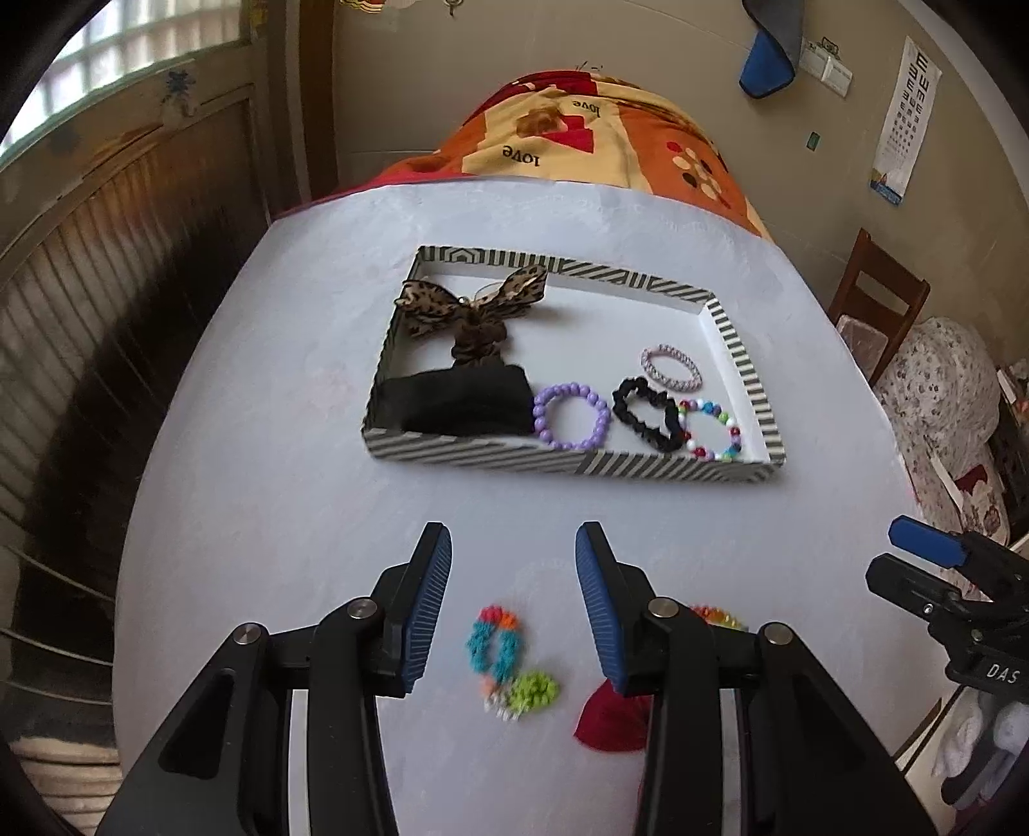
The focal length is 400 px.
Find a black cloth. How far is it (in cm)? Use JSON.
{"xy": [487, 399], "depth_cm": 27.1}
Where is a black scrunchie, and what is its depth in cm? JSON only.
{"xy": [669, 442], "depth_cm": 29.5}
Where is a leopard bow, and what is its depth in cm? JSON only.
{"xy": [430, 306], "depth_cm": 30.2}
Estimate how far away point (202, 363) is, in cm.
28.2
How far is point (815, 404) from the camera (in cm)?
37.5
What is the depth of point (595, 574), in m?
0.092
